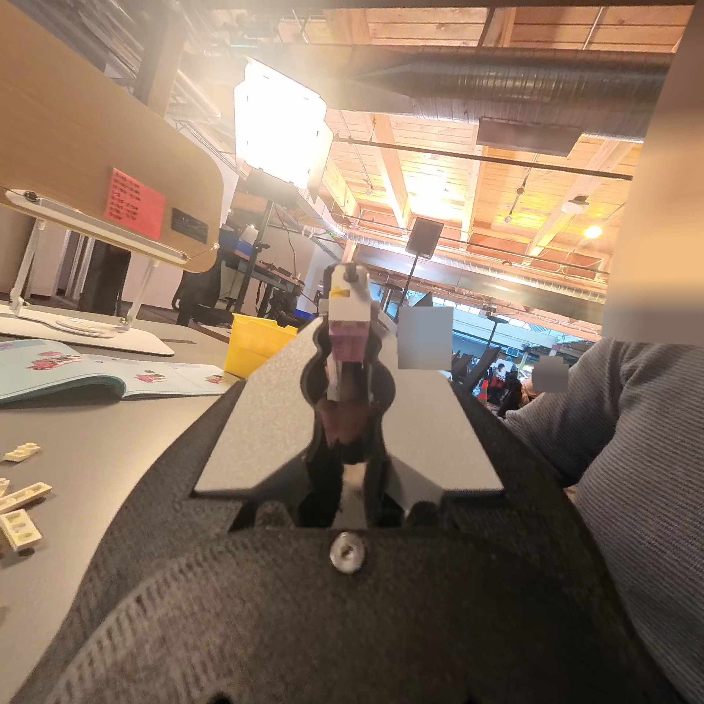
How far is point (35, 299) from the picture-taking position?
3110mm

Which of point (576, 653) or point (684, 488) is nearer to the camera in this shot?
point (576, 653)

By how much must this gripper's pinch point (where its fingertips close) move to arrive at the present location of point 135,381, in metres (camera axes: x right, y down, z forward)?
(-0.248, 0.049, 0.187)

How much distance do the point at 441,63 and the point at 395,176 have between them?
103.88 inches

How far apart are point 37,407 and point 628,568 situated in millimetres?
454

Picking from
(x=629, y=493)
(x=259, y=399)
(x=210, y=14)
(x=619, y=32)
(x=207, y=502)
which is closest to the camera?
(x=207, y=502)

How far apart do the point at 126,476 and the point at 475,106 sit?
2.841 metres

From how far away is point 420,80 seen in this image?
210.6 centimetres

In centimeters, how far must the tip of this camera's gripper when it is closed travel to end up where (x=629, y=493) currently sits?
24.7

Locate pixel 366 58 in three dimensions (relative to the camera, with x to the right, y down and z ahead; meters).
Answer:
(0.111, -2.200, 2.214)

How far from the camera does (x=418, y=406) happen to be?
3.35 inches

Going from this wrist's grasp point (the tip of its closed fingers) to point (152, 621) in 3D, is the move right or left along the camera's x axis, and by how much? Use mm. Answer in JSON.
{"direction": "left", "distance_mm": 29}

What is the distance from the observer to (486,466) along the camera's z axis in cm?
6.9

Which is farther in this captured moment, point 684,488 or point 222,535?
point 684,488

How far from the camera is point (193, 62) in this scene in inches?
110.91

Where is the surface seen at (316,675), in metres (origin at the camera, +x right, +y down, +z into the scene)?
(-0.005, 0.042, 0.038)

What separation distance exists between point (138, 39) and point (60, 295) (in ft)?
9.212

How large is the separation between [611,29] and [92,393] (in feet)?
12.032

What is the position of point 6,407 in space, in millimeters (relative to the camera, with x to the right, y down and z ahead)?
(-264, 42, 226)

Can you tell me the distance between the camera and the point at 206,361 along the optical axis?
0.543 m

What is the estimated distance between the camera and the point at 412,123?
3604 millimetres

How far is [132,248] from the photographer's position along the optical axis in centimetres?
47.0

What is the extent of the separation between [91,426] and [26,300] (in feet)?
13.901

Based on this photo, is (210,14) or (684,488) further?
(210,14)

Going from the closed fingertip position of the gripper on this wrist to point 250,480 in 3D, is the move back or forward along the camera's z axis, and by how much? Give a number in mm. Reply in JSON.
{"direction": "back", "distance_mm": 87}

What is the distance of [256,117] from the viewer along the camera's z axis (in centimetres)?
81.3

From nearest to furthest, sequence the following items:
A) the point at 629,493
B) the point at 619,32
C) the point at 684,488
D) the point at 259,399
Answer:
the point at 259,399 < the point at 684,488 < the point at 629,493 < the point at 619,32
